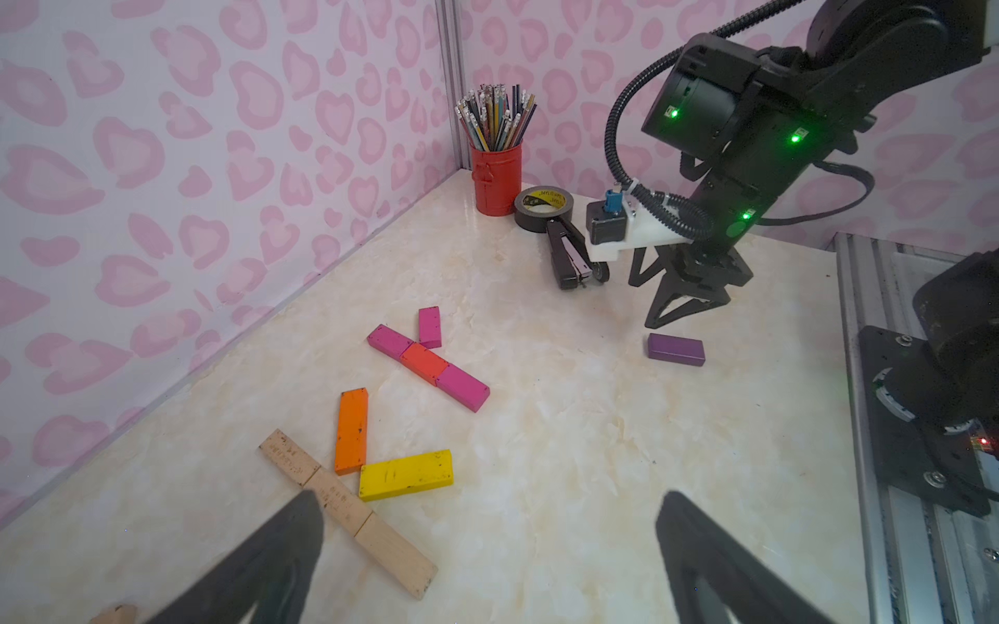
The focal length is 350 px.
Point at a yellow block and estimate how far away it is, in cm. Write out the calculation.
Position in the image: (418, 473)
Opposite edges: (359, 484), (452, 467)
Size in the image = √((452 − 359)² + (484 − 467)²) = 95 px
True size ≈ 9.1 cm
Depth = focal length × true size / size in the image = 350 × 9.1 / 95 = 33.5 cm
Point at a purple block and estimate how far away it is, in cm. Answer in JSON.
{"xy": [667, 347], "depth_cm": 42.1}
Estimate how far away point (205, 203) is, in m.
0.450
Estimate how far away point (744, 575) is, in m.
0.064
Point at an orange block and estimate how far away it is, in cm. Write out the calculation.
Position in the image: (351, 427)
Opposite edges: (349, 473), (354, 389)
Size in the image = √((354 − 349)² + (473 − 389)²) = 84 px
True size ≈ 8.7 cm
Depth = focal length × true size / size in the image = 350 × 8.7 / 84 = 36.2 cm
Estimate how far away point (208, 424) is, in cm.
41.6
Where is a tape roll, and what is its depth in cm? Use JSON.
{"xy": [542, 202], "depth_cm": 65.7}
